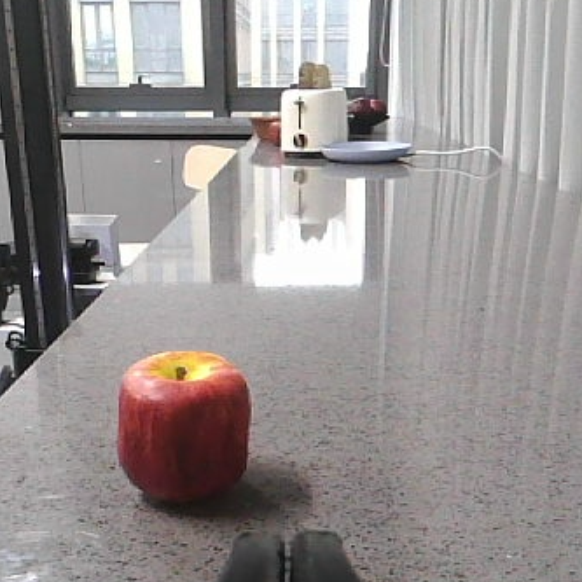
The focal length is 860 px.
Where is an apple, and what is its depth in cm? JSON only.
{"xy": [182, 399], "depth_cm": 39.4}
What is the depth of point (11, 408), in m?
0.551
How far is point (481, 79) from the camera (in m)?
2.387
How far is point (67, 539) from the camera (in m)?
0.389
